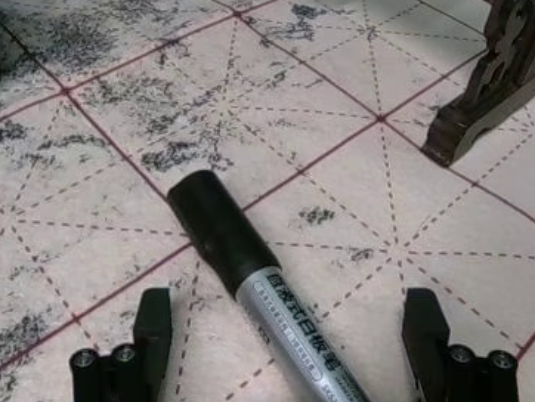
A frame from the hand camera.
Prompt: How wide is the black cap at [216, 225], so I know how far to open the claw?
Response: Around 20 mm

